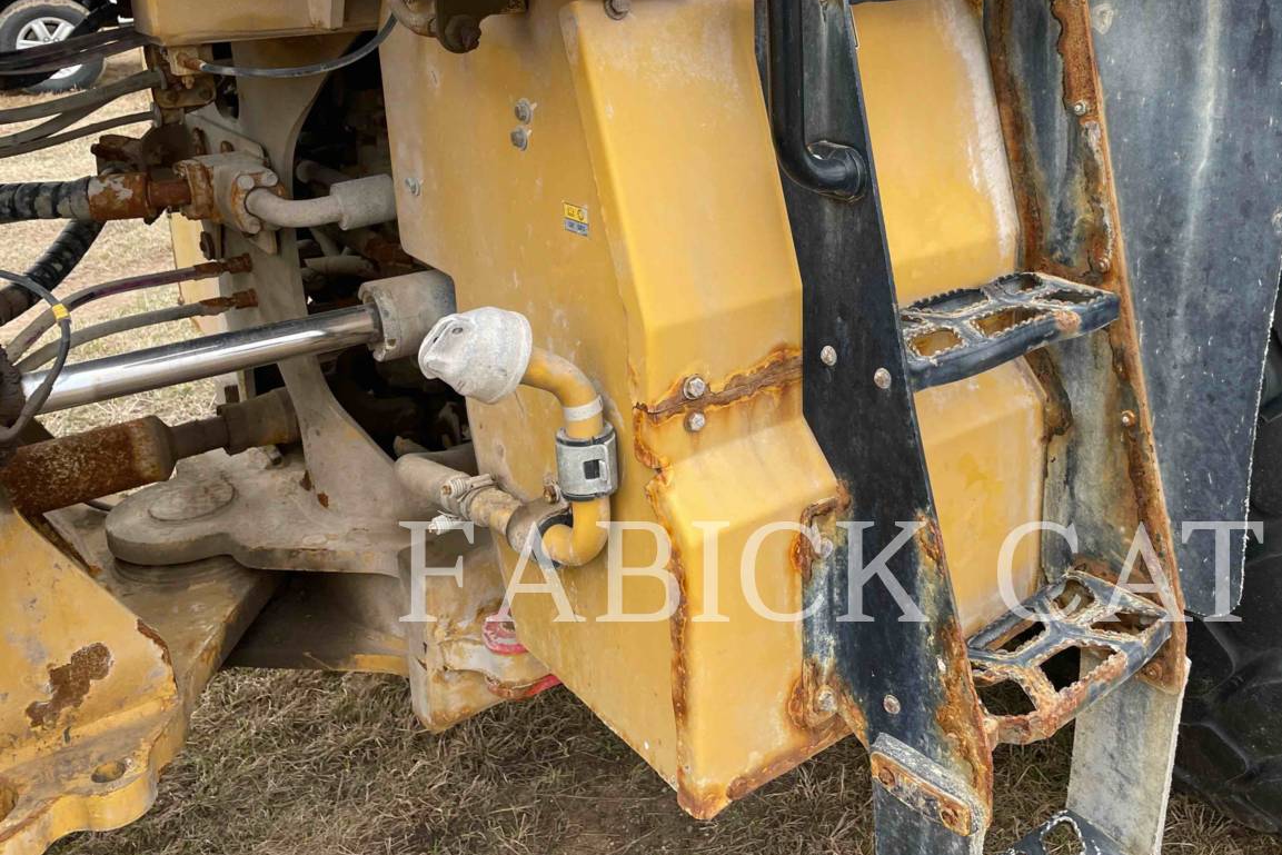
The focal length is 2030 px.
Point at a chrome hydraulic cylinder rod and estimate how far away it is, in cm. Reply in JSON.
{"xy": [206, 359], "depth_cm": 272.0}
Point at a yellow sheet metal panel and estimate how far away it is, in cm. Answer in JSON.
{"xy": [712, 306], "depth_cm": 243.6}
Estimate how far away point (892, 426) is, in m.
2.42
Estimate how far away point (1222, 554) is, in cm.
278.9
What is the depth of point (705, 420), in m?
2.47
